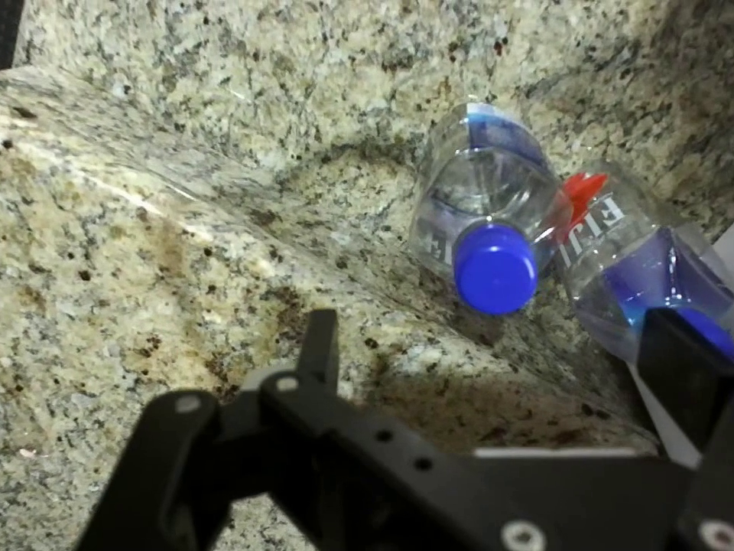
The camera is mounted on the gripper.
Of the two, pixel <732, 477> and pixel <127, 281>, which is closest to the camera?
Pixel <732, 477>.
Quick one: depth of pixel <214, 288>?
29.0 cm.
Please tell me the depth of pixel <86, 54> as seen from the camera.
36.1 cm.
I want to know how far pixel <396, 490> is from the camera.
8.0 cm.
